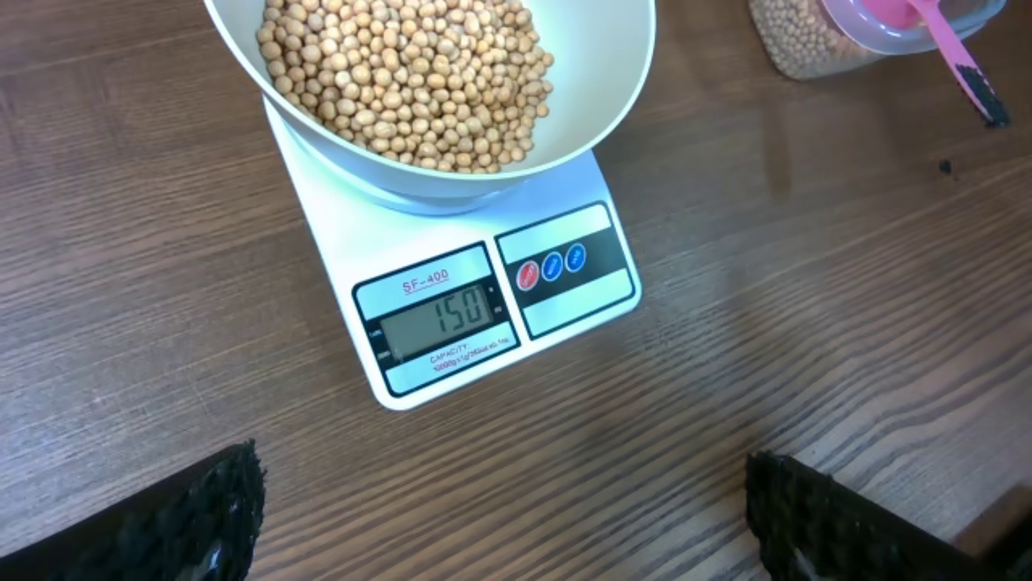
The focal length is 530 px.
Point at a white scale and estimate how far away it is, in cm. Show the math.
Location: (471, 288)
Edges: (324, 261), (593, 158)
Size in pixels = √((593 − 324)² + (261 − 158)²) = 288 px
Physical size ≈ 15.0 cm
Distance from the camera = focal length × physical size / size in pixels = 530 × 15.0 / 288 = 27.6 cm
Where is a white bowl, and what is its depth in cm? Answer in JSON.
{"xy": [597, 33], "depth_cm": 23.9}
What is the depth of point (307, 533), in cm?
23.2
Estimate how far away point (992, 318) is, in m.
0.40
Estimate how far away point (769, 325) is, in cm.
33.1
